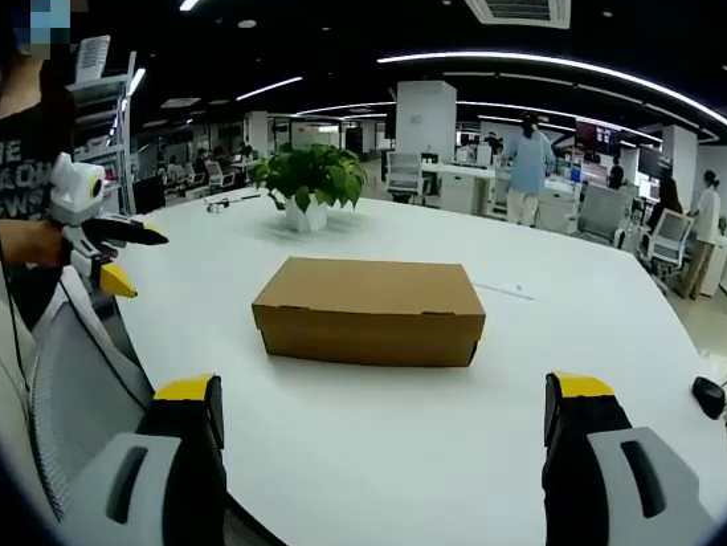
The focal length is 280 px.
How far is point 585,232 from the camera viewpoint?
6.363 feet

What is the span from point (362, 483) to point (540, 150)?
111.96 inches

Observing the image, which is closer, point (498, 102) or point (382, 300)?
point (382, 300)

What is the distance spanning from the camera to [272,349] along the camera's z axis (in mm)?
378

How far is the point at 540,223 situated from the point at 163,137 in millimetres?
7300

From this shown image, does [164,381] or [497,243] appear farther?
[497,243]

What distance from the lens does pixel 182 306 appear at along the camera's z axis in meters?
0.485

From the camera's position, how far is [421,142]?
5268 mm

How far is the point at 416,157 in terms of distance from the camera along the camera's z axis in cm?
330.3

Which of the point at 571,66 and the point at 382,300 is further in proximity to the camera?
the point at 571,66

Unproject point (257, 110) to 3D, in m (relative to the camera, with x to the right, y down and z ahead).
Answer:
(-2.556, -3.730, 5.399)

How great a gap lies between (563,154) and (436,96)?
9.876 feet

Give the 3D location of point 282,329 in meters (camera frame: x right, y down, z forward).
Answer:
(-0.107, 0.075, 0.356)

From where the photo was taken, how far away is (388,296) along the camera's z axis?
36.0 centimetres

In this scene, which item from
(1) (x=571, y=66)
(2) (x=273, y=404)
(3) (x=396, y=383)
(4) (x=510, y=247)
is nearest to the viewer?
(2) (x=273, y=404)

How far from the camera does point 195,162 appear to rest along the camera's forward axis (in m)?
5.172

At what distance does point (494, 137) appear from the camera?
4798mm

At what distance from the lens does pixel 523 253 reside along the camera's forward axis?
0.720m

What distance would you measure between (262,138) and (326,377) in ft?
21.675

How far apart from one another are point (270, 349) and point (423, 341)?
0.213 meters

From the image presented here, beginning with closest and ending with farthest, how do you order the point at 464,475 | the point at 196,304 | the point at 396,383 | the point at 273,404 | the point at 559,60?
the point at 464,475, the point at 273,404, the point at 396,383, the point at 196,304, the point at 559,60

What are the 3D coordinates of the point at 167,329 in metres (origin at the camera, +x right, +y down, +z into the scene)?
(-0.363, 0.109, 0.416)

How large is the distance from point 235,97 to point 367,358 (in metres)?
6.841
